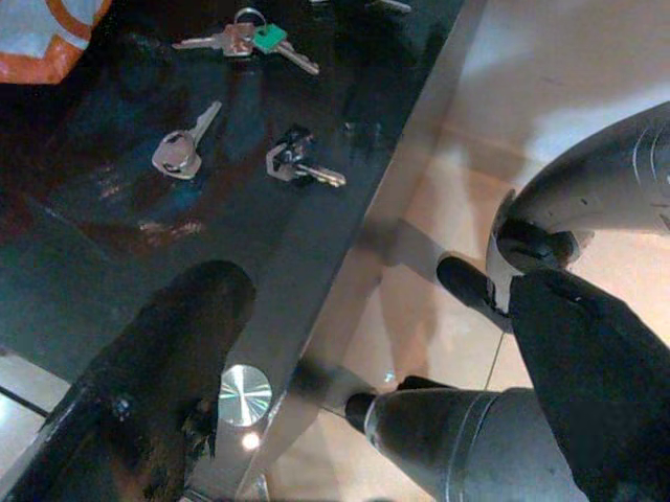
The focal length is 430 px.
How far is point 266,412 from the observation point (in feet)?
0.589

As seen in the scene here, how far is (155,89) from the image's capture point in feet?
0.765

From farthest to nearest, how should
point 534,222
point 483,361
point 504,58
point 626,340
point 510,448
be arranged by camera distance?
point 483,361 > point 504,58 > point 534,222 > point 510,448 > point 626,340

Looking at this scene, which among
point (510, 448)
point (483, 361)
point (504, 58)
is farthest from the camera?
point (483, 361)

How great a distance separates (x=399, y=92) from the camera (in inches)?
9.03

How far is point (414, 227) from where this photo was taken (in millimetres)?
738

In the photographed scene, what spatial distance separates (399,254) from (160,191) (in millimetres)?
549

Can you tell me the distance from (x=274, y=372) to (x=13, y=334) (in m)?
0.124

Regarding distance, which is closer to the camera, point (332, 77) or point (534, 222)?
point (332, 77)

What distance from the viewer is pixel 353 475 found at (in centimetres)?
64.9

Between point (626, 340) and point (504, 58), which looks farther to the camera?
point (504, 58)

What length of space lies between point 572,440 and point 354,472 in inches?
25.69

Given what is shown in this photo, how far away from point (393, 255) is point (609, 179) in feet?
1.447

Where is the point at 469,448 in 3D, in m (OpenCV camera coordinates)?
(0.070, 0.105, 0.224)

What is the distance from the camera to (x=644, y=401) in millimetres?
62

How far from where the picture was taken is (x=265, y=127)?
8.76 inches

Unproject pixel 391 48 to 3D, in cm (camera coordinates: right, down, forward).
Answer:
(3.0, -11.5, 23.8)

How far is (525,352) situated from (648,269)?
2.492 feet

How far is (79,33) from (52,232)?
0.116 m

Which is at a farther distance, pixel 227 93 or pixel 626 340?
pixel 227 93

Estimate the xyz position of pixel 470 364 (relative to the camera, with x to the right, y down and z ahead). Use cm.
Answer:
(21.0, 17.9, 66.9)

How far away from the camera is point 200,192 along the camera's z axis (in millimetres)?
213

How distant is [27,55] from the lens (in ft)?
0.731
